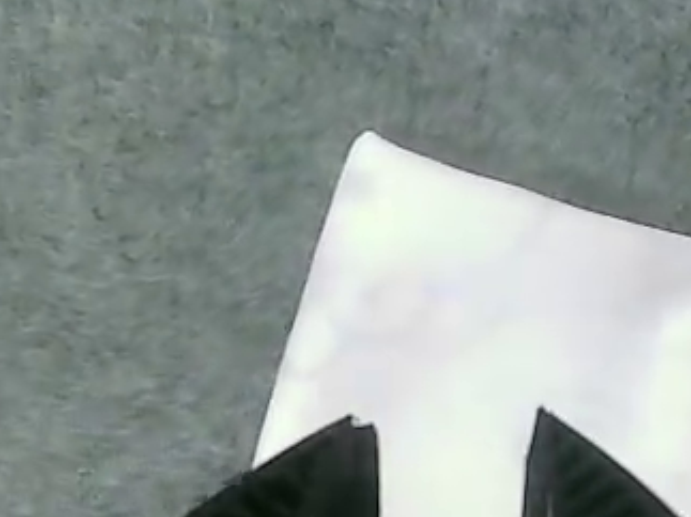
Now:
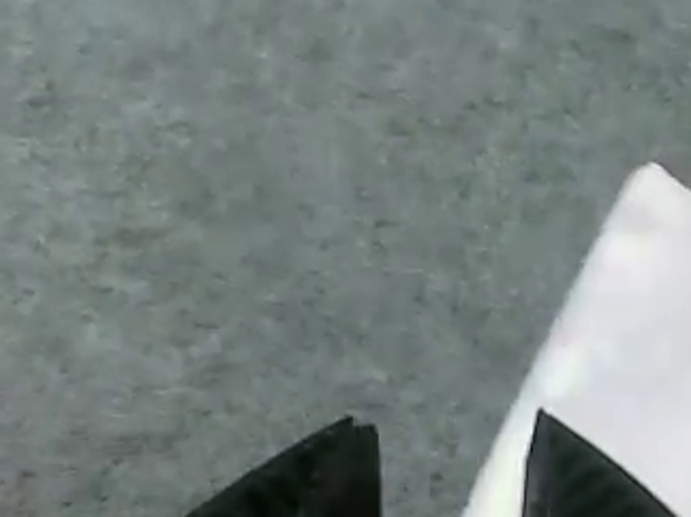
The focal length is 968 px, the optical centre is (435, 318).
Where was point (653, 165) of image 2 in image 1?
[369, 133]
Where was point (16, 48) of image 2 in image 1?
out of view
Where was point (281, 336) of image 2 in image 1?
[51, 361]
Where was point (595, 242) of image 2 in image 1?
[338, 216]
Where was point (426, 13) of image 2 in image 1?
[134, 35]
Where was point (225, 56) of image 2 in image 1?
out of view
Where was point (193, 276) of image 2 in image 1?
out of view
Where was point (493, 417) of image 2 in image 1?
[272, 400]
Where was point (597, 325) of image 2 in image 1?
[353, 293]
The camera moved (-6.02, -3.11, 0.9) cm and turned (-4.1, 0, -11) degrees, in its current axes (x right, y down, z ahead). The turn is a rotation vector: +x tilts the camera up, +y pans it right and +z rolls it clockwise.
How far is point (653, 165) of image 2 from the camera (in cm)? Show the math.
Same point in image 1: (369, 133)
Lens distortion: small
With the camera's turn undone = (369, 133) rotated by (4.1, 0, 11) degrees = (412, 51)
Disparity in x = 412 - 653 = -241 px
Pixels from centre = 412 - 435 = -23 px
Depth = (focal length · move right - pixels from centre · move ahead) / disparity = (968 · (-6.02) - (-23) · 0.9) / (-241) = (-5827.36 - (-20.7)) / (-241) = -5806.66 / (-241) = 24.1 cm
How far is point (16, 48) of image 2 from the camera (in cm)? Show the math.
Same point in image 1: out of view, so can't triangulate
Depth ≈ 23.7 cm
